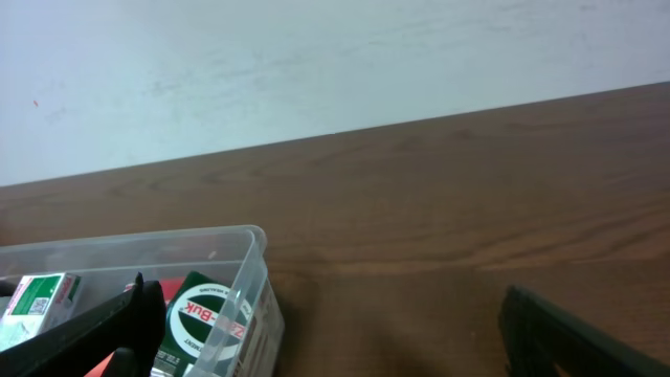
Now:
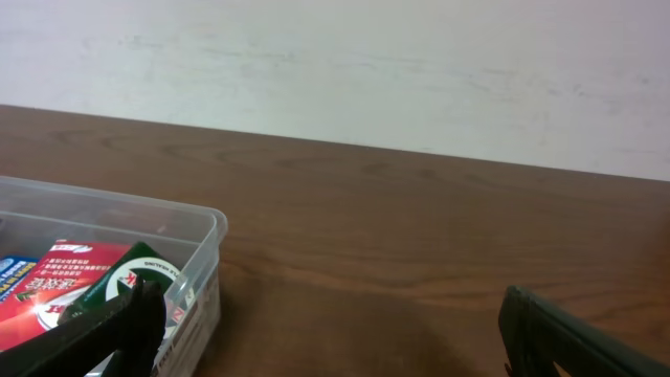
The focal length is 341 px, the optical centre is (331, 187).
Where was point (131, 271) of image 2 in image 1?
[189, 300]
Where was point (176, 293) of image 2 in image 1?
[232, 310]
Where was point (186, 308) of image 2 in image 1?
[246, 323]
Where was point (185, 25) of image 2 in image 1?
[194, 59]
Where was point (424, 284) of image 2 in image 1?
[483, 250]
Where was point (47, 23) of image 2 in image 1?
[82, 95]
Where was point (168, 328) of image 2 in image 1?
[231, 346]
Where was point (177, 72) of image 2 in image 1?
[198, 105]
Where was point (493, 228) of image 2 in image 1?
[548, 174]
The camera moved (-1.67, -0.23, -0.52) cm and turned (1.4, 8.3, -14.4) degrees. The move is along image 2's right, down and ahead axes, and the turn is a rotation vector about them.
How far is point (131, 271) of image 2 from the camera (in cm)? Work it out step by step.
In image 1: (189, 300)
Lens distortion: small
Corrected for the turn = (189, 300) rotated by (-1.4, -8.3, 14.4) degrees = (98, 270)
Parallax in x = 98 - 131 = -33 px
Pixels from centre = 98 - 331 = -233 px
Depth = (focal length * move right - pixels from centre * move ahead) / parallax = (341 * (-1.67) - (-233) * (-0.52)) / (-33) = (-569.47 - 121.16) / (-33) = -690.63 / (-33) = 20.9 cm
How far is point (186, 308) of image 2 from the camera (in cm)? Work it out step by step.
In image 1: (246, 323)
Lens distortion: small
Corrected for the turn = (246, 323) rotated by (-1.4, -8.3, 14.4) degrees = (155, 307)
Parallax in x = 155 - 186 = -31 px
Pixels from centre = 155 - 331 = -176 px
Depth = (focal length * move right - pixels from centre * move ahead) / parallax = (341 * (-1.67) - (-176) * (-0.52)) / (-31) = (-569.47 - 91.52) / (-31) = -660.99 / (-31) = 21.3 cm
